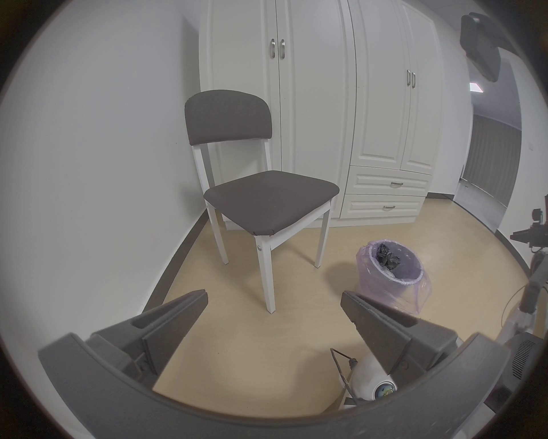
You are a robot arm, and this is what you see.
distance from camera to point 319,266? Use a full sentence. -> From the lens, point 319,266 is about 0.724 m away.
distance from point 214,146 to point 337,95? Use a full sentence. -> The Euclidean distance from point 214,146 to point 337,95 measures 0.698 m.
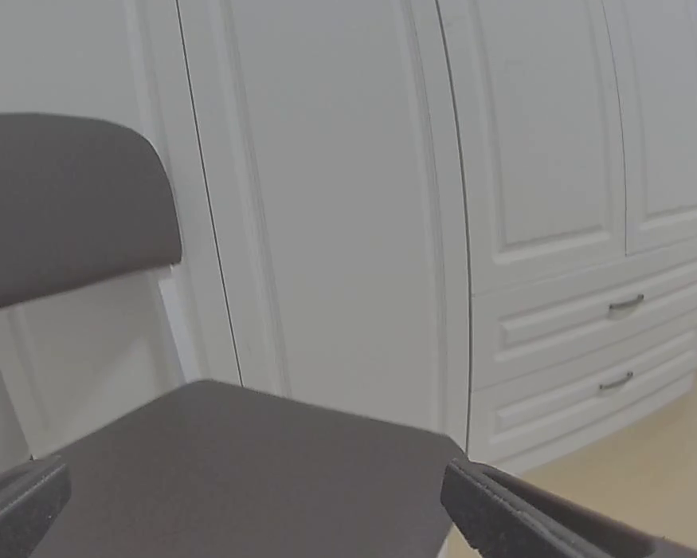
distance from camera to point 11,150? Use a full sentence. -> From the lens, point 11,150 is about 0.323 m away.
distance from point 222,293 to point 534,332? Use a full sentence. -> The Euclidean distance from point 222,293 to point 534,332 measures 0.573 m.
